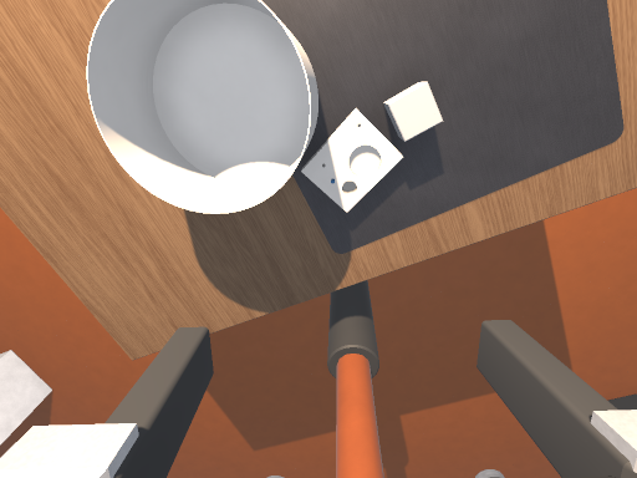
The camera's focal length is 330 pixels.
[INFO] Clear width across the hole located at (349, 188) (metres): 0.020
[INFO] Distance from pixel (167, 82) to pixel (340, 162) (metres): 0.236
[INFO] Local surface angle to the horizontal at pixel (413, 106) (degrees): 0
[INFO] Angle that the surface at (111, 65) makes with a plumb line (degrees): 0
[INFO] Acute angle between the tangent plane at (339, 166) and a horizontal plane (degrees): 0
